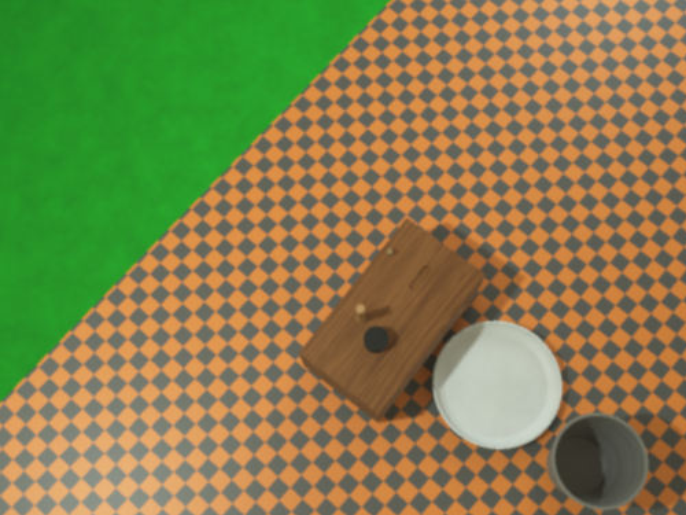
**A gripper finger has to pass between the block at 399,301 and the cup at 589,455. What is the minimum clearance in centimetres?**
14.3 cm.

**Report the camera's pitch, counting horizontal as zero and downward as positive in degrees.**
72 deg.

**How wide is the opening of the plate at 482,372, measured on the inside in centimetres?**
12.9 cm.

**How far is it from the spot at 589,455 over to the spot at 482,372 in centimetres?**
13.5 cm.

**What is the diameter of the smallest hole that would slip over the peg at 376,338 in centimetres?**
2.4 cm.

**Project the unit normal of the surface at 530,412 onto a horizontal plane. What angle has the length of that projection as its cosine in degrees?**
90 deg.

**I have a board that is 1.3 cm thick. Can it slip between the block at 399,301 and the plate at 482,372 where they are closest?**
No.

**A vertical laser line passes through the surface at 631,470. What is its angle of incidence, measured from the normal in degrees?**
81 deg.

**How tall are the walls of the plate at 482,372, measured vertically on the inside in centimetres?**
1.1 cm.

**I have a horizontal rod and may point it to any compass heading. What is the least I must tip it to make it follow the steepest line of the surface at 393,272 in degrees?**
0 deg.

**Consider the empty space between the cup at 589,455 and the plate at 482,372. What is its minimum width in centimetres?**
1.5 cm.

